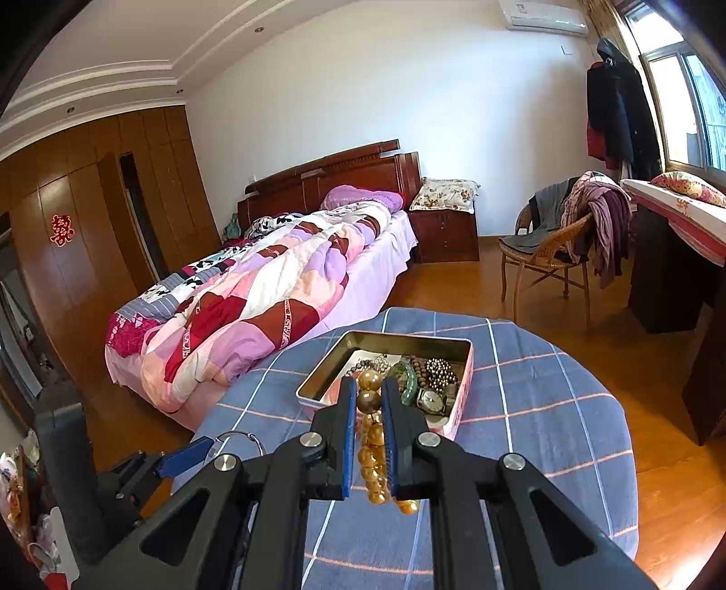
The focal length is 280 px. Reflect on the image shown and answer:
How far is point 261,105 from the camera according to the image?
2224 millimetres

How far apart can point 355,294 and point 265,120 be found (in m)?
2.491

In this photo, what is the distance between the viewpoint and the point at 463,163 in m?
1.997

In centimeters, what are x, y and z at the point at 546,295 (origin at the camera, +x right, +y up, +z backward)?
(109.4, 10.3, -143.1)

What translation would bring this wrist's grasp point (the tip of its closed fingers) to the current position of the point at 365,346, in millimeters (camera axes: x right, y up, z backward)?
(-1, -17, -315)

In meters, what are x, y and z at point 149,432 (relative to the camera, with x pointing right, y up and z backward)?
(-1.296, -0.718, -1.175)

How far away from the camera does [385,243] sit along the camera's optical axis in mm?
1588

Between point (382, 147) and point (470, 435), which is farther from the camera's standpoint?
point (382, 147)

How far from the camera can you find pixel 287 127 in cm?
230.4

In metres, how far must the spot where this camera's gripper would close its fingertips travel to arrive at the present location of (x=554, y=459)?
0.233

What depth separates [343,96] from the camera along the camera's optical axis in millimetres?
1991

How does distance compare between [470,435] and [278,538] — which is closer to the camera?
[278,538]

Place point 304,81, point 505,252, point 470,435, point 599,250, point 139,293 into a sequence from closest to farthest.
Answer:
point 470,435
point 599,250
point 505,252
point 304,81
point 139,293

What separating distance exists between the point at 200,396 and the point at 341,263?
716 mm

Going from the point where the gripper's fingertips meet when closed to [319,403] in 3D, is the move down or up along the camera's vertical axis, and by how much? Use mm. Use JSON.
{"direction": "down", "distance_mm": 71}

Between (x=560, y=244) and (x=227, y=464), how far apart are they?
3.848ft

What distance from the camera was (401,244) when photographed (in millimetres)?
1815

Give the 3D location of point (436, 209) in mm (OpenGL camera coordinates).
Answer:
(530, 774, -1948)

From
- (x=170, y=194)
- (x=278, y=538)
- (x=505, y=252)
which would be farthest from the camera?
(x=170, y=194)

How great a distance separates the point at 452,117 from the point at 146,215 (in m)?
3.224

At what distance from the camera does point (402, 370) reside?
0.351m

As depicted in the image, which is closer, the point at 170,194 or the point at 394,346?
the point at 394,346

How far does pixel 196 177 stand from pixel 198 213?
52.0cm

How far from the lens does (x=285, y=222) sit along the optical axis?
2.204 meters

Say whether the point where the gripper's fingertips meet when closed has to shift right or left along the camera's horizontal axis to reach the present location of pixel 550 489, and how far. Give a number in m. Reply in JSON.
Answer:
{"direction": "right", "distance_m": 0.045}

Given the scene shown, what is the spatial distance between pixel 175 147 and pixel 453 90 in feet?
10.638

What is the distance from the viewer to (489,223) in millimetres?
2193
